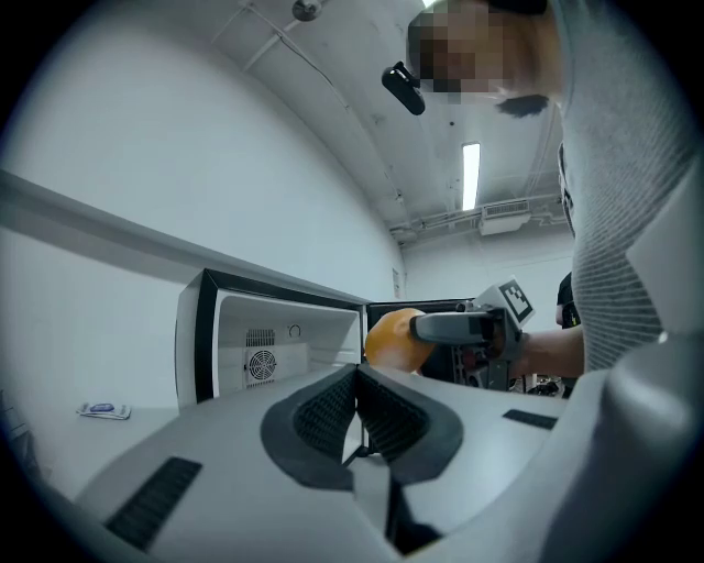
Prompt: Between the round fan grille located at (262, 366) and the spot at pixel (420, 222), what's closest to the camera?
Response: The round fan grille located at (262, 366).

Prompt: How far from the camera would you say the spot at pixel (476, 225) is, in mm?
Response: Roughly 2943 mm from the viewpoint.

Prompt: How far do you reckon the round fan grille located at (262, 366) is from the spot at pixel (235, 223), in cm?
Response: That's roughly 76.4 cm.

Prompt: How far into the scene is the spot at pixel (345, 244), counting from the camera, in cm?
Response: I'd estimate 168.2 cm.

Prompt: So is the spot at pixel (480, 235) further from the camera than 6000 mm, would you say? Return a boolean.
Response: False

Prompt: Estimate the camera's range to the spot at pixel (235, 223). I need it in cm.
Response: Looks like 76.9 cm.

